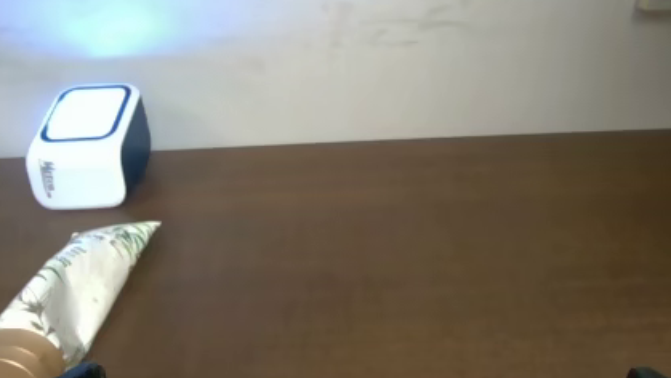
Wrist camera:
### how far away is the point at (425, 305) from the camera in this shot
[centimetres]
36.7

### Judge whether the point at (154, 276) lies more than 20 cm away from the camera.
yes

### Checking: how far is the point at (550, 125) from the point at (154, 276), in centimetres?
48.1

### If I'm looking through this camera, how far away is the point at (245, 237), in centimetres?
45.9

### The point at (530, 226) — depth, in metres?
0.449

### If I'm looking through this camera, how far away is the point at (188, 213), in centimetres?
50.3

